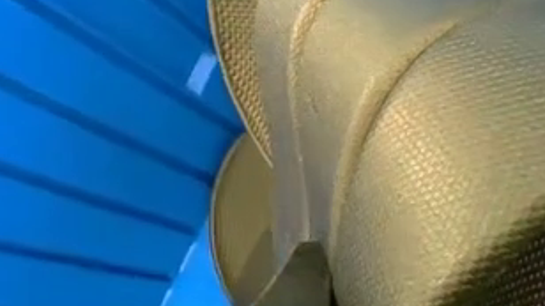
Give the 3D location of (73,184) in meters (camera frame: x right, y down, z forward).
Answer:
(-0.093, 0.015, 0.268)

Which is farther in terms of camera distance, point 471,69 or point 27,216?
point 27,216

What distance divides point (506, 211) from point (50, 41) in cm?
21.5

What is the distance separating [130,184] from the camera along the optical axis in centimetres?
29.3

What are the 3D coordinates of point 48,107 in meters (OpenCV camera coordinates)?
(-0.095, -0.019, 0.245)

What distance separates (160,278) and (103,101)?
0.391 feet

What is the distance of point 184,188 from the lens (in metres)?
0.323

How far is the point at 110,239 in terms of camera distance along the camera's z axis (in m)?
0.295

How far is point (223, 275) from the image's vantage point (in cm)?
29.6

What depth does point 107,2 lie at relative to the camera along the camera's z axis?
24.9 centimetres

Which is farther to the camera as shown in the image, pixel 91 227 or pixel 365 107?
pixel 91 227

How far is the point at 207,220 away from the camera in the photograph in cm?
34.4

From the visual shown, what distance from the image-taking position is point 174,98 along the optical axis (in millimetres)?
296

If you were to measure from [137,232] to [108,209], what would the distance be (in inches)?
1.00

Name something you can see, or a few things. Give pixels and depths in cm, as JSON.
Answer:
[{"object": "slide", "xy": [542, 131], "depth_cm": 6.8}]

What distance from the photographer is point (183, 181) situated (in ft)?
1.051

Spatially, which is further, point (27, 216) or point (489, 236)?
point (27, 216)

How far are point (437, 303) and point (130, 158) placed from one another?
0.240 metres
